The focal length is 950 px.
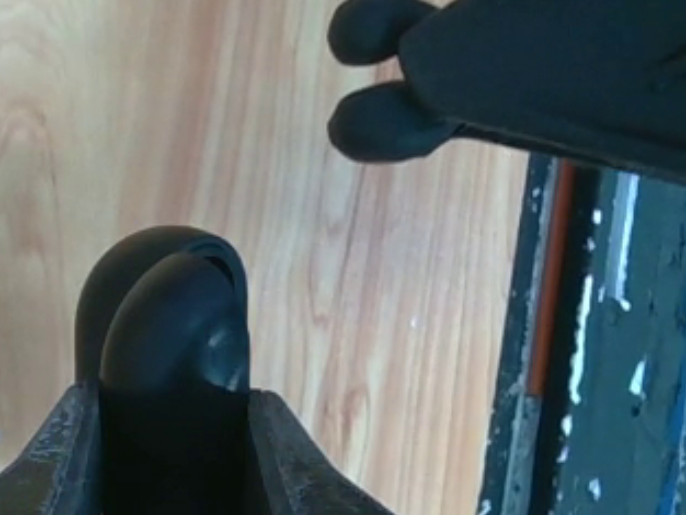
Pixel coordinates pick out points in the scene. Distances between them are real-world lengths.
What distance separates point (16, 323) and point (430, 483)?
0.457 feet

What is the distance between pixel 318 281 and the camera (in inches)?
10.08

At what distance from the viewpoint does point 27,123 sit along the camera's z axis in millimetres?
201

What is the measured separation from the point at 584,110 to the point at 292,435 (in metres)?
0.06

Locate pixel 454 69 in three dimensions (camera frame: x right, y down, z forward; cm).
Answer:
(1.6, -2.7, 14.4)

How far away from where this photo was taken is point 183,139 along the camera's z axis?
22.8 cm

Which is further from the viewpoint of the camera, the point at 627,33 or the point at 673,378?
the point at 673,378

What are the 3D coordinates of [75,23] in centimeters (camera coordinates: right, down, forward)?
(-6.0, -5.3, 20.9)

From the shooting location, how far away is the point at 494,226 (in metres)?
0.30

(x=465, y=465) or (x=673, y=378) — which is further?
(x=673, y=378)

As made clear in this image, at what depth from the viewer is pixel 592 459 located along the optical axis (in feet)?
1.11

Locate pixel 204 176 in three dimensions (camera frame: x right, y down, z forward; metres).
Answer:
(-0.034, -0.020, 0.232)

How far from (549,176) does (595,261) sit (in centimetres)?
3.3

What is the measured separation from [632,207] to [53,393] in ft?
0.73

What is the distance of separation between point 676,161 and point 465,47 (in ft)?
0.11

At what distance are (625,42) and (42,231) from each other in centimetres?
12.6

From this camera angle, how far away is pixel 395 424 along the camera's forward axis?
276 mm

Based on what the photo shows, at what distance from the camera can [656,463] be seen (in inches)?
14.17

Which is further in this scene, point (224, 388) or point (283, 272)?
point (283, 272)

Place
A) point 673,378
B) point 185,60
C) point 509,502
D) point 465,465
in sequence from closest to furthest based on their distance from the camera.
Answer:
point 185,60, point 465,465, point 509,502, point 673,378

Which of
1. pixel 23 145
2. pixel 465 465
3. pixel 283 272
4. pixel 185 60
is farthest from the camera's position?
pixel 465 465

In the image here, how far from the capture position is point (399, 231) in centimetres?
27.6

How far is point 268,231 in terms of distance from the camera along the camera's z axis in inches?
9.66
